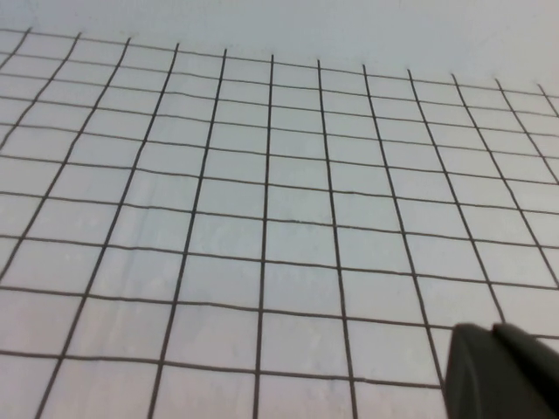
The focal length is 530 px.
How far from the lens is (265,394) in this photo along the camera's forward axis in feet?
0.798

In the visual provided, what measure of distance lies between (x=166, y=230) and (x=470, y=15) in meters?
0.331

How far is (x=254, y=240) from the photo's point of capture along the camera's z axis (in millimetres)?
313

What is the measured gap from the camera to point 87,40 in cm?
46.1

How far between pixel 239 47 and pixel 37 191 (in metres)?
0.241

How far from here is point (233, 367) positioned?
0.823 ft

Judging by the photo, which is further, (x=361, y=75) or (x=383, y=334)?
(x=361, y=75)

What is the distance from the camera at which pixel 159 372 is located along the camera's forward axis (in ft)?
0.803

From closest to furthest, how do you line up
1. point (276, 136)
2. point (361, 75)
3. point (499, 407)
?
point (499, 407)
point (276, 136)
point (361, 75)

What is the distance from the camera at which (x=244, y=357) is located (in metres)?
0.256

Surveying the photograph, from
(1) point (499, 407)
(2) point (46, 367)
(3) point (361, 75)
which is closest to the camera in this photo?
(1) point (499, 407)

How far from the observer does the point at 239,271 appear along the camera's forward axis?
29.4 centimetres

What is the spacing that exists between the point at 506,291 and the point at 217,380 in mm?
176

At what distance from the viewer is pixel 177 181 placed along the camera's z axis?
0.342m

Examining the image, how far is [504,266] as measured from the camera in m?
0.323

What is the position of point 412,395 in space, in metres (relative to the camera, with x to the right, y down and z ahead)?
(0.067, 0.086, 0.252)

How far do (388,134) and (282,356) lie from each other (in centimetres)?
21.9

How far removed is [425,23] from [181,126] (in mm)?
239

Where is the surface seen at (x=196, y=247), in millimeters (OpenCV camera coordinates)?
(-43, 19, 303)

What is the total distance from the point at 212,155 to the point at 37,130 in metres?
0.120

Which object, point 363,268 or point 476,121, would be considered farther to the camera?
point 476,121

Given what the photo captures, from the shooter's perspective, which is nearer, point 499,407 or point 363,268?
point 499,407

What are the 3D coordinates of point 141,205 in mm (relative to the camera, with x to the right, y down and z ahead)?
(-80, -6, 322)
